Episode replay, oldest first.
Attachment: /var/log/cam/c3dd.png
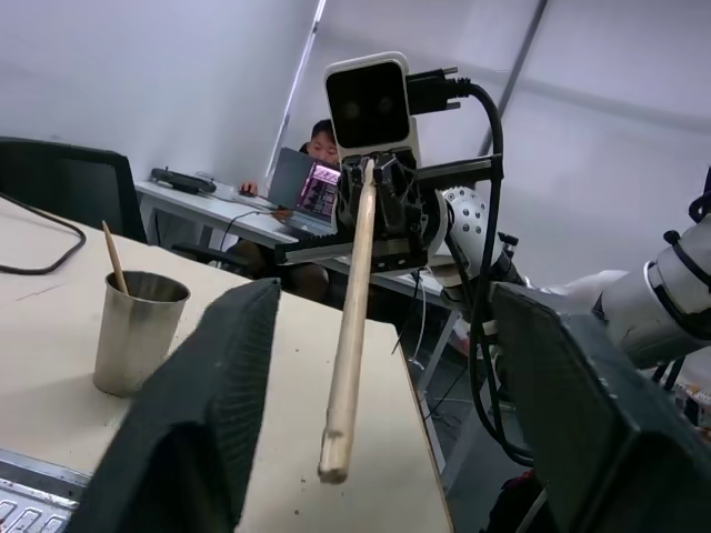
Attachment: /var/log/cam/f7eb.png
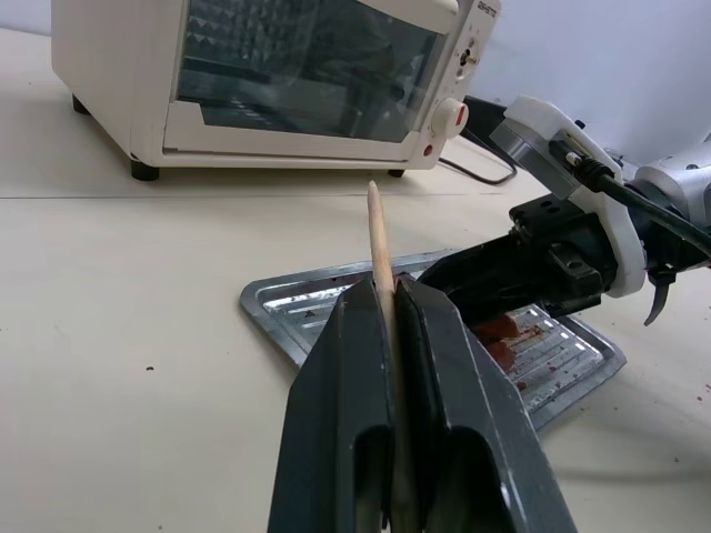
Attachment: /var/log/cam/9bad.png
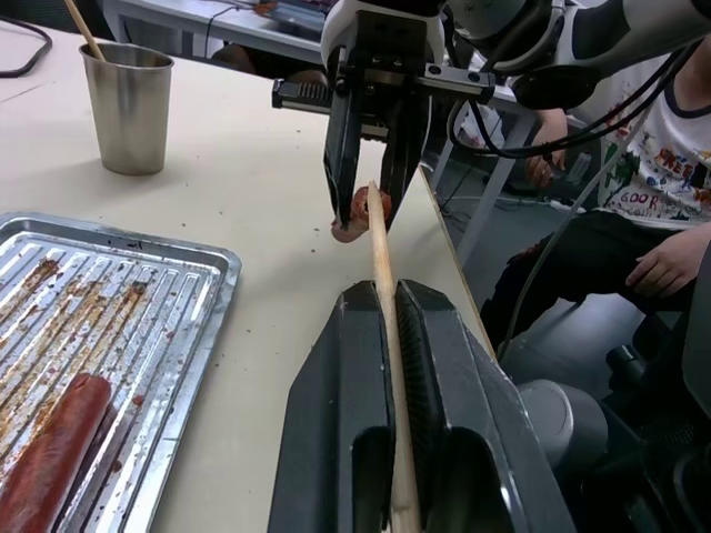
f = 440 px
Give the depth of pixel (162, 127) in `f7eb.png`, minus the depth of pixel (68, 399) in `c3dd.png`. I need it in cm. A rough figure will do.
-5
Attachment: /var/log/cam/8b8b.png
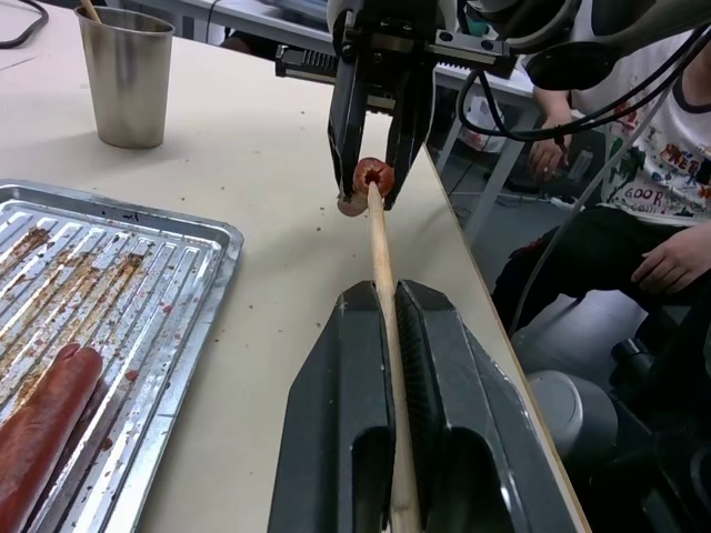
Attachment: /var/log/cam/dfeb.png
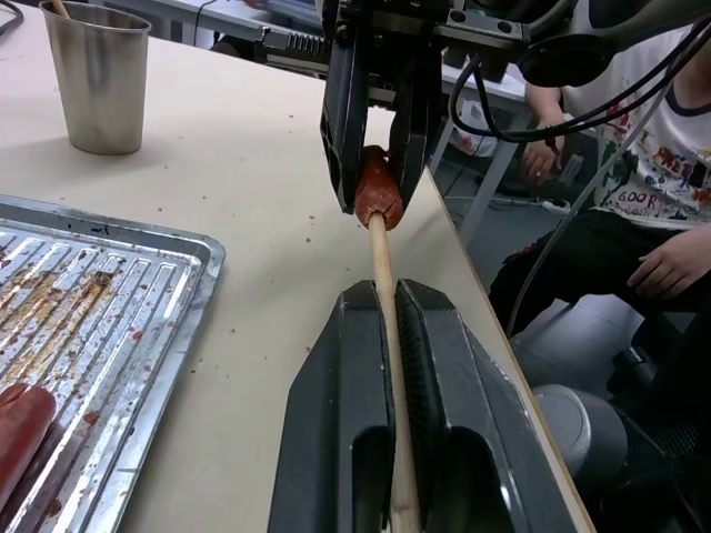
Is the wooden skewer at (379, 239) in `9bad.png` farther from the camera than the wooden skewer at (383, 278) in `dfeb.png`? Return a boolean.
true
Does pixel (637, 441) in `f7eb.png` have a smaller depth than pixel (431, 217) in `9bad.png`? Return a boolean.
true
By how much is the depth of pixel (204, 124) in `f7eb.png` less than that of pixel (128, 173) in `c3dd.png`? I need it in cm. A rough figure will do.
81
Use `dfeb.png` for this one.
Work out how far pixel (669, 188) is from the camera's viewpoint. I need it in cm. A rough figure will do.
112
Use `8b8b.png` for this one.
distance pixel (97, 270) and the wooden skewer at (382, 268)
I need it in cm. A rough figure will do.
17
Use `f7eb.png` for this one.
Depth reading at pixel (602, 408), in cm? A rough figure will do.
25
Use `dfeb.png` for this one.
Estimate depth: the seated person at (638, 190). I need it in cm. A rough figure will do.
118
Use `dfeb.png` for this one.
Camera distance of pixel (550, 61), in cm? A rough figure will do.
31
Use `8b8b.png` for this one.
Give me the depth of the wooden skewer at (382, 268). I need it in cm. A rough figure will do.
11
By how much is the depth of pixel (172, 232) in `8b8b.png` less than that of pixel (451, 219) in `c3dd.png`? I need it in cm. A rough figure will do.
6
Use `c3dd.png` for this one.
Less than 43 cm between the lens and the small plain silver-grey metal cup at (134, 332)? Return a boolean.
true
